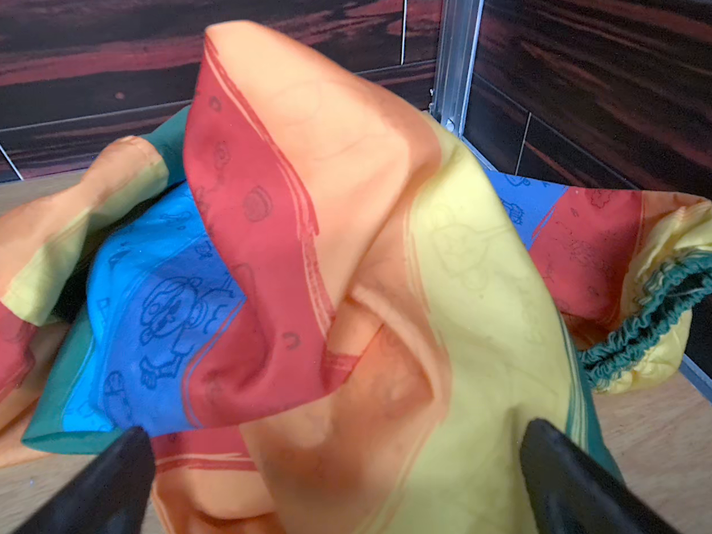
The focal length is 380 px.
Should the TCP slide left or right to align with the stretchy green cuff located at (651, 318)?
Right.
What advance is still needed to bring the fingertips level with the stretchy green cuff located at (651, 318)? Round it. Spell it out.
Six centimetres.
